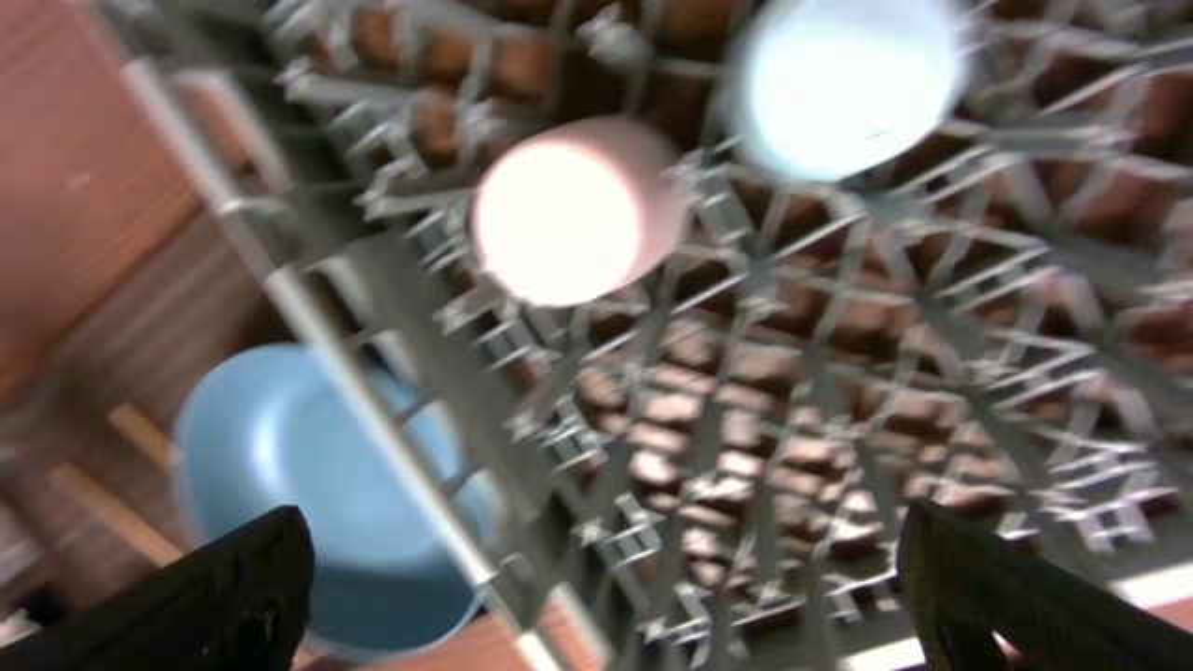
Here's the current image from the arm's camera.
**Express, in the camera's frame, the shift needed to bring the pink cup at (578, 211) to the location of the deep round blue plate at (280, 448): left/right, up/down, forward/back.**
left by 19.8 cm, down by 11.4 cm, forward by 19.7 cm

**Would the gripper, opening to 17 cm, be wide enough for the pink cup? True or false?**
true

